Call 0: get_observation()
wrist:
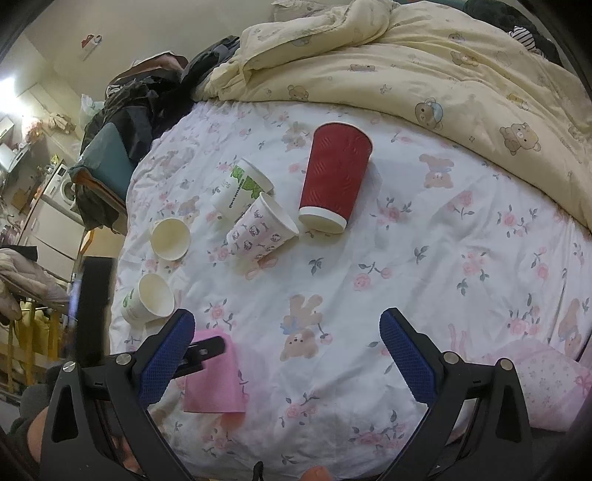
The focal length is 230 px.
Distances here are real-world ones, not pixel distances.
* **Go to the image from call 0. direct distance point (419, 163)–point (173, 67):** 1.269 metres
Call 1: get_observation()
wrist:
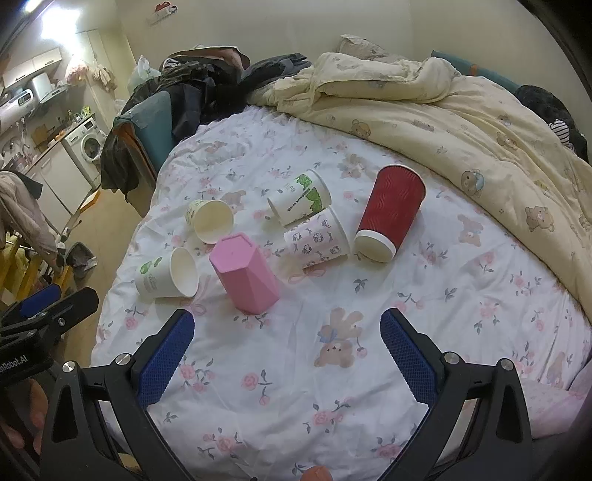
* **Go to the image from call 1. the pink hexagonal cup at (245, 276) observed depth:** 0.225 metres
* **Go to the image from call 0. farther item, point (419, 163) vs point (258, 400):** point (419, 163)
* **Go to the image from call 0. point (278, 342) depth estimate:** 0.241 metres
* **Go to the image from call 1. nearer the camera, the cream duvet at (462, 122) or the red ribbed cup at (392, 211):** the red ribbed cup
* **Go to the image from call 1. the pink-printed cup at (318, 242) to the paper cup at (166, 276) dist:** 0.196 metres
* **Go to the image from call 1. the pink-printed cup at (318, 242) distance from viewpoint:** 0.273 metres
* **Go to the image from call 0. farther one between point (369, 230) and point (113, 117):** point (113, 117)
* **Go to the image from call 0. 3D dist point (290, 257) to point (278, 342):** 0.106 metres
